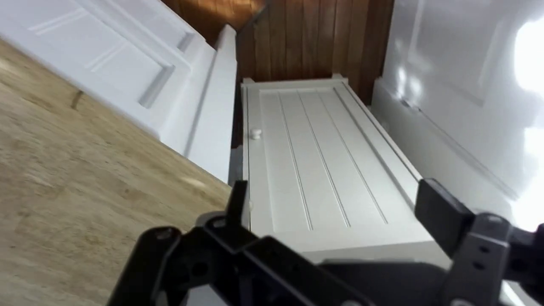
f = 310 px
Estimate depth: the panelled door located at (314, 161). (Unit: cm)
about 73.5 centimeters

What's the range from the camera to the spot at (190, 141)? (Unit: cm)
about 37.1 centimeters

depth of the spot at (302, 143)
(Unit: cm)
about 81.6 centimeters

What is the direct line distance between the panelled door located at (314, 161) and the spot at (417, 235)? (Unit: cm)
about 28.6 centimeters

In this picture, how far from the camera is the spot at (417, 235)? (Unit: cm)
about 51.5 centimeters

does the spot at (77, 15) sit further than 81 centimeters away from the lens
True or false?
false

